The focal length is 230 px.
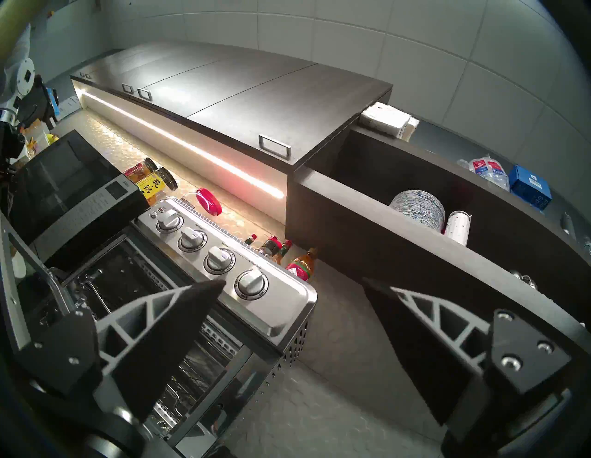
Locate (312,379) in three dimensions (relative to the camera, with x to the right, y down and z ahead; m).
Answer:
(0.056, 0.420, 0.566)

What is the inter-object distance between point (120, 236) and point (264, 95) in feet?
2.45

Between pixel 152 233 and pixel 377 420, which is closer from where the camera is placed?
pixel 152 233

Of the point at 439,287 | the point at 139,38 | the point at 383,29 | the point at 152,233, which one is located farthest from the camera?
the point at 139,38

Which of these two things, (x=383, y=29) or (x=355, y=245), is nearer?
(x=355, y=245)

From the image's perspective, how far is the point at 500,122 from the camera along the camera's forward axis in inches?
50.64

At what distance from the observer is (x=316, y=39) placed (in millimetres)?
1680

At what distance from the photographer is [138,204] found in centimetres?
45.5

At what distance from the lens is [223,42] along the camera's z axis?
2.19 metres

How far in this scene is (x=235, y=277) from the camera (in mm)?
345

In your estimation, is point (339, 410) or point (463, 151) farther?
point (463, 151)

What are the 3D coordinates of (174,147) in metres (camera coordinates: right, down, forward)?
(-0.575, -0.372, 1.042)

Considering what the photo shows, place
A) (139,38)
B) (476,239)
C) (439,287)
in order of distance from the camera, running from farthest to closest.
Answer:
1. (139,38)
2. (476,239)
3. (439,287)

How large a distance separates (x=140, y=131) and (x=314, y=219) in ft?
3.83

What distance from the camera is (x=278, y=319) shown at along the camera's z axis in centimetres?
30.8

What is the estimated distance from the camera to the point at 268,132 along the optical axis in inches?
26.91

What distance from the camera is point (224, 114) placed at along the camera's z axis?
75.4cm

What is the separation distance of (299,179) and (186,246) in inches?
14.35

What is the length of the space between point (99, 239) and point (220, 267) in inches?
11.05

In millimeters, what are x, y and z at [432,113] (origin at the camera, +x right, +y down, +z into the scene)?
(1070, -847, 1568)

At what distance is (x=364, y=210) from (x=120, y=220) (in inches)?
21.94

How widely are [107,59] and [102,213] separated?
209.7 cm

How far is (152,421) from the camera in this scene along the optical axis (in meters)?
0.22
